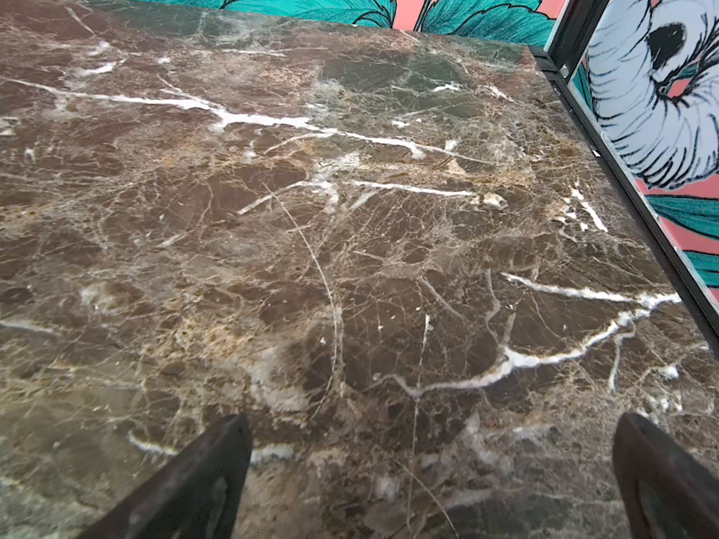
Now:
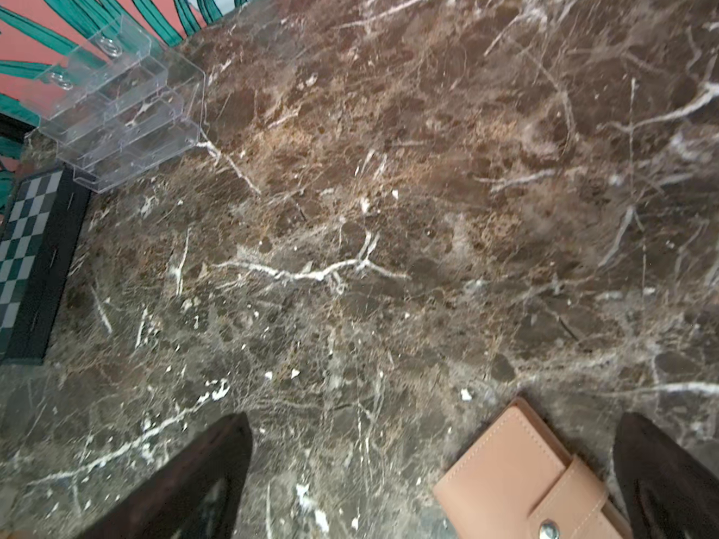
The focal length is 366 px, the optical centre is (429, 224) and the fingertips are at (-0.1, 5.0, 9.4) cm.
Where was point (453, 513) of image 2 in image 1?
out of view
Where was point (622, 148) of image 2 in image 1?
[403, 425]
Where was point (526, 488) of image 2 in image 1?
out of view
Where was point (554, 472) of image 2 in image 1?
out of view
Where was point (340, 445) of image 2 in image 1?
out of view
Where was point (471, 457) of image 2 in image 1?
out of view
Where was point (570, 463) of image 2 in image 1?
out of view
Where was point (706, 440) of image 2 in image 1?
out of view
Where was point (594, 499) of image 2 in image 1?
out of view
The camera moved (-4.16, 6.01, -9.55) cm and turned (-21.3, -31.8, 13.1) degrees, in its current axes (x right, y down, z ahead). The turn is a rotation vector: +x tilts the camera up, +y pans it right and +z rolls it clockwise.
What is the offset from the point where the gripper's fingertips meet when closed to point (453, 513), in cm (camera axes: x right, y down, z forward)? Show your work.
Same point in image 1: out of view, so can't triangulate
Depth by eye ≈ 21.6 cm
Right of the camera ≈ 1.4 cm
Down from the camera ≈ 16.0 cm
From the fingertips = (right, down, depth) − fingertips = (1.4, 16.0, 21.6) − (-0.1, 5.0, 9.4) = (1.5, 11.0, 12.2) cm
Between the fingers? no
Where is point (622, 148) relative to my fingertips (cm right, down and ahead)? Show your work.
Same point in image 1: (403, 425)
Lens distortion: small, but non-square pixels can throw off triangulation
Depth by eye ≈ 24.9 cm
Right of the camera ≈ 13.2 cm
Down from the camera ≈ -4.9 cm
From the fingertips = (right, down, depth) − fingertips = (13.2, -4.9, 24.9) − (-0.1, 5.0, 9.4) = (13.3, -9.9, 15.5) cm
Between the fingers? no
